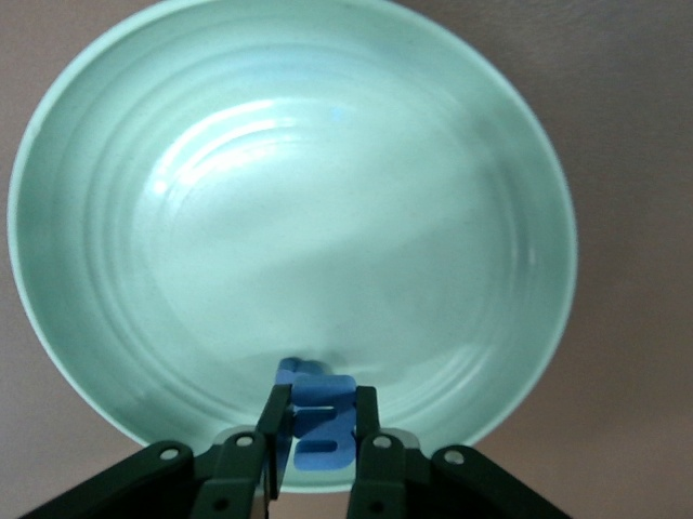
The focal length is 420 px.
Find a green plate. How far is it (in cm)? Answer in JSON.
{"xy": [131, 162], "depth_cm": 15.3}
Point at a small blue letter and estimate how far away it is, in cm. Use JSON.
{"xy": [322, 415], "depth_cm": 15.1}
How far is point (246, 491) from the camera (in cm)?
8.9
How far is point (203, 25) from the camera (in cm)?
12.2
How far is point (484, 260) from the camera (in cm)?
16.8
